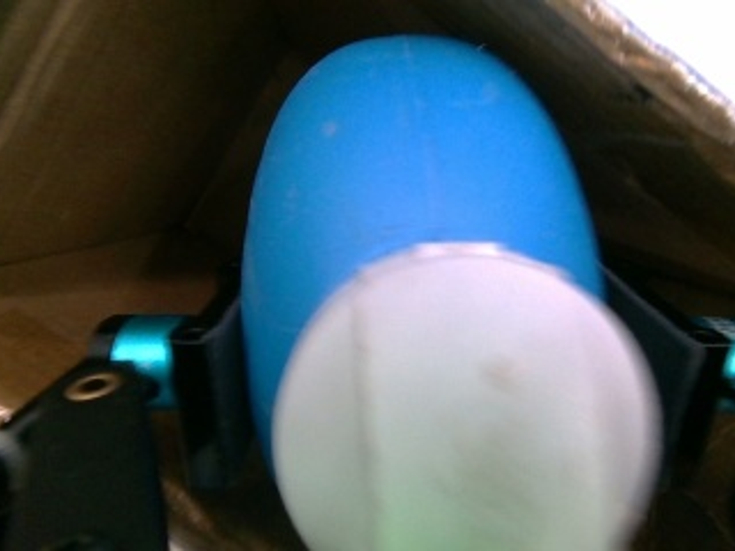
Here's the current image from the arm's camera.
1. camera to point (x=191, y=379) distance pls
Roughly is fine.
8cm
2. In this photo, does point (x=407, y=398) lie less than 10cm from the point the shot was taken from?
Yes
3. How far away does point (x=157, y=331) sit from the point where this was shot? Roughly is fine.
8cm
